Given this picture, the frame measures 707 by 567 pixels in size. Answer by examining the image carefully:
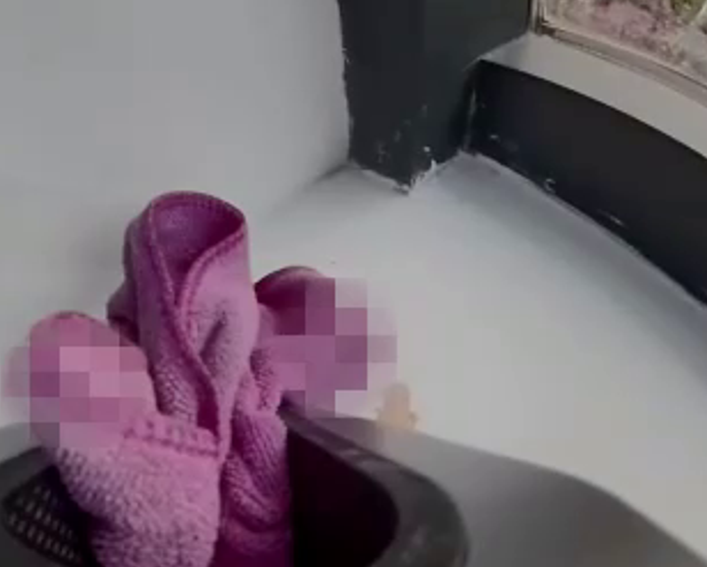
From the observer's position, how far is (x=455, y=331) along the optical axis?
139 mm

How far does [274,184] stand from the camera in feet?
0.546

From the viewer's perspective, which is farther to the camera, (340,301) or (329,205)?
(329,205)

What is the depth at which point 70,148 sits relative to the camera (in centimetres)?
8.5

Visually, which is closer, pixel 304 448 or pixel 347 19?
pixel 304 448

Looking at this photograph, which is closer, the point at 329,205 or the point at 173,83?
the point at 173,83

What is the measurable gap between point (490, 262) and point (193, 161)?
13.1 cm

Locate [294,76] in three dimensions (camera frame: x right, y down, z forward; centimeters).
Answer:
(-2.0, -9.0, 13.6)

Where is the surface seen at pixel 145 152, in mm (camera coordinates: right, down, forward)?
(-76, -49, 108)

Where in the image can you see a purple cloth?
[189, 421]

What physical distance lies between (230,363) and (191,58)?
0.106 metres

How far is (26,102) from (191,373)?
10.0 cm

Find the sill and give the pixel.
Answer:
(577, 317)

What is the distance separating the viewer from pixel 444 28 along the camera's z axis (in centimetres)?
12.4

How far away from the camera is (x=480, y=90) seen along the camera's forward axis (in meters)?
0.163

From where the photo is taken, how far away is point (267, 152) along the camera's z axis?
0.151 m

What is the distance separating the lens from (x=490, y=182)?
18.0 cm

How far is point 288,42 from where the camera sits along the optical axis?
0.404 feet

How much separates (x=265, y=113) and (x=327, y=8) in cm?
5.5
